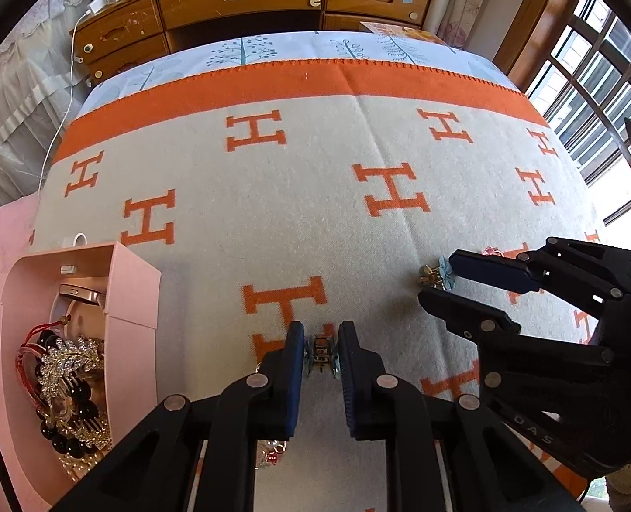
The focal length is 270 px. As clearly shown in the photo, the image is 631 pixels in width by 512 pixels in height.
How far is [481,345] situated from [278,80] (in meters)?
0.265

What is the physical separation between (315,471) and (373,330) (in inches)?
3.50

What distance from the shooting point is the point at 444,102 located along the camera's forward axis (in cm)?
22.7

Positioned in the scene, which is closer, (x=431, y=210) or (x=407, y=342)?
(x=407, y=342)

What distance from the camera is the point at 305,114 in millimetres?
202

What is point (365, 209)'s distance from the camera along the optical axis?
0.171 meters

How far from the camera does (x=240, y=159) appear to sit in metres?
0.181

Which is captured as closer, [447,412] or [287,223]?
[447,412]

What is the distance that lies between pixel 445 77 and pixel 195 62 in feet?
1.005

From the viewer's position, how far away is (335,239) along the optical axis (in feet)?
0.531

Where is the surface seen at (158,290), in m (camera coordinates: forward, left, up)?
(0.144, 0.096, -0.021)

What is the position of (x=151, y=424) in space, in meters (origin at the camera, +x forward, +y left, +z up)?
(0.054, 0.046, -0.047)

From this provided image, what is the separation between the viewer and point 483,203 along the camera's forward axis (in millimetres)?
182

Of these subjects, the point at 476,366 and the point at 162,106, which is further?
the point at 162,106

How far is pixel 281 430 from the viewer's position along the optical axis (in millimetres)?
67

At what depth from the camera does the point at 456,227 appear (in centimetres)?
17.1

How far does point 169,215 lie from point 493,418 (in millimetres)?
200

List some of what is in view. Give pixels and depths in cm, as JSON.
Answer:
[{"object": "small clip", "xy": [321, 353], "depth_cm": 13.4}, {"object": "blanket", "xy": [318, 211], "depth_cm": 16.8}]
